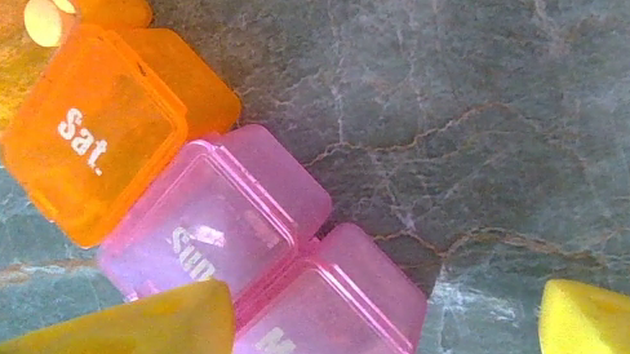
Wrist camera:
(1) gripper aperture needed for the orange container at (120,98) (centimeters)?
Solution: Best guess: 2.9 centimeters.
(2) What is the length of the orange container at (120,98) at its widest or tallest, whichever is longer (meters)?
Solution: around 0.043 meters
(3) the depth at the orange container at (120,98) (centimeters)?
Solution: 9.1 centimeters or so.
